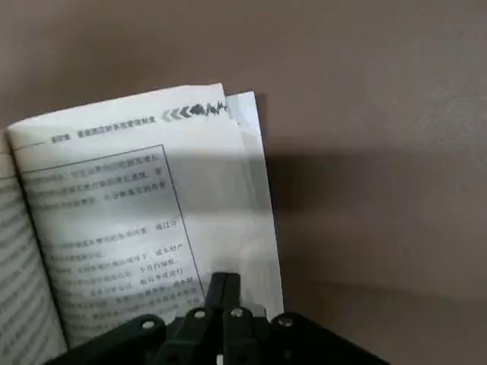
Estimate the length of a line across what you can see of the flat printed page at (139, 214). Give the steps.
Actual span ≈ 12.5 cm
Opposite edges: (36, 230), (269, 195)
Apparent span = √((269 - 36)² + (230 - 195)²) = 236 px
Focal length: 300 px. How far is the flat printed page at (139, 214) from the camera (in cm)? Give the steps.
Depth = focal length × actual span / apparent span = 300 × 12.5 / 236 = 15.9 cm
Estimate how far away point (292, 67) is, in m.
0.140
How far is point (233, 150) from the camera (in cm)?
14.6
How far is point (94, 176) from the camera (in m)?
0.148
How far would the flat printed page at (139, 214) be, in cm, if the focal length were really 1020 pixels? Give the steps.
Depth = focal length × actual span / apparent span = 1020 × 12.5 / 236 = 54.0 cm
